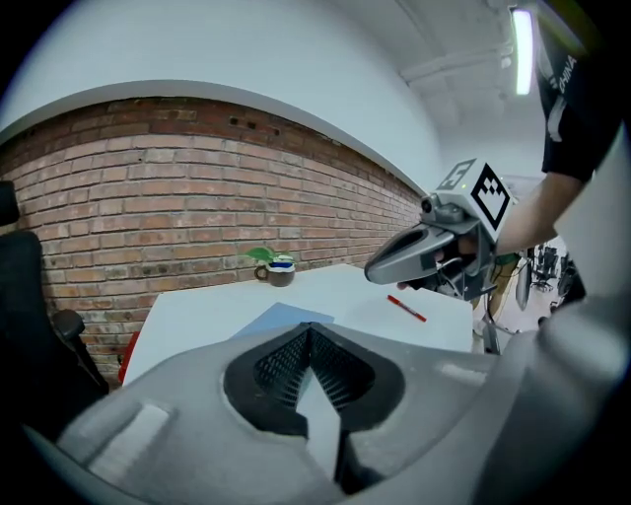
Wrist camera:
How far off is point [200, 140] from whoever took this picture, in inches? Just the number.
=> 16.1
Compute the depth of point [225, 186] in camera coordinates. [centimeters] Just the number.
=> 50.5
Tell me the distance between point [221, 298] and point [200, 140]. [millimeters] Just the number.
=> 575
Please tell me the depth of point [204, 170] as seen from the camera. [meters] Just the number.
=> 0.447
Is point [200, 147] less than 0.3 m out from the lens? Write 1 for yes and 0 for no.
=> 0
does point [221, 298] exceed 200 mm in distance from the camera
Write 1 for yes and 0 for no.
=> 1
